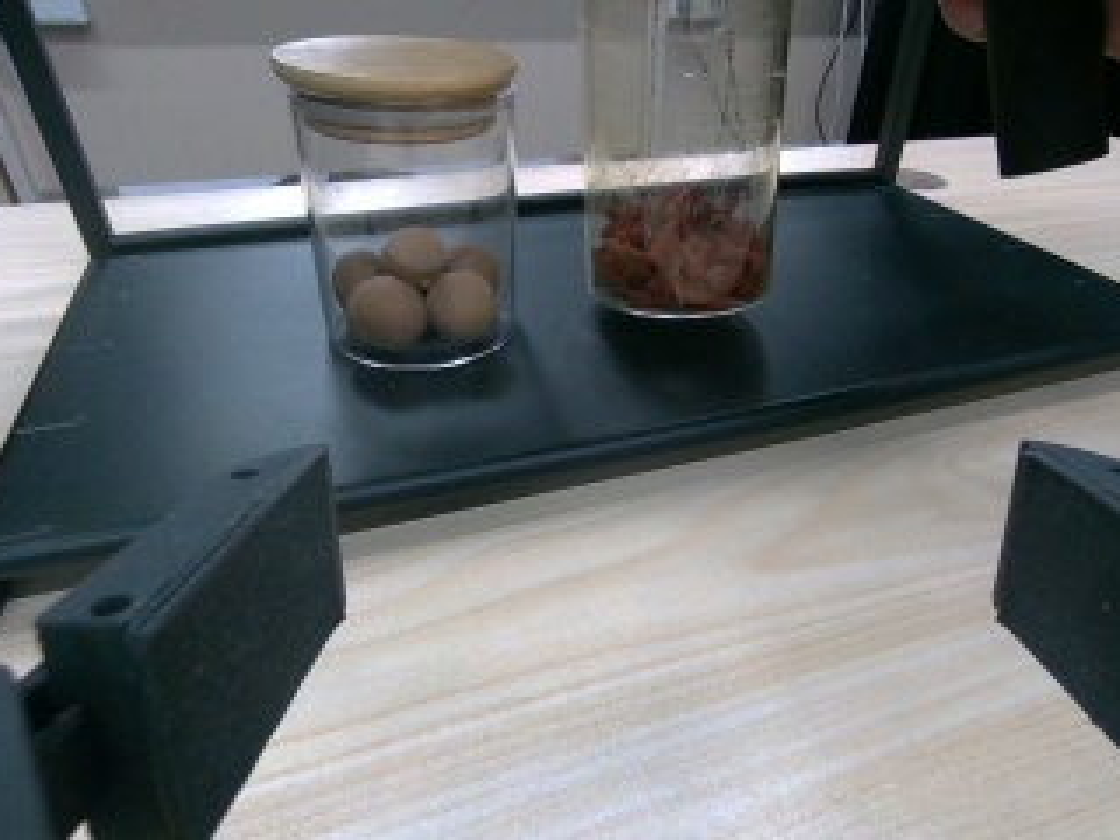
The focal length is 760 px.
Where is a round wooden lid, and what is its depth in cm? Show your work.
Position in the image: (355, 68)
Endpoints: (274, 70), (512, 70)
Span in pixels = 512 − 274 = 238 px
Real span ≈ 6.2 cm
Depth = focal length × real span / span in pixels = 760 × 6.2 / 238 = 19.8 cm
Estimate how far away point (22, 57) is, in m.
0.265
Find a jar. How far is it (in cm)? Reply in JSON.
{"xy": [400, 99], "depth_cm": 19.3}
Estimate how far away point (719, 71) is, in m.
0.221
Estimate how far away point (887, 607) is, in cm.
17.4
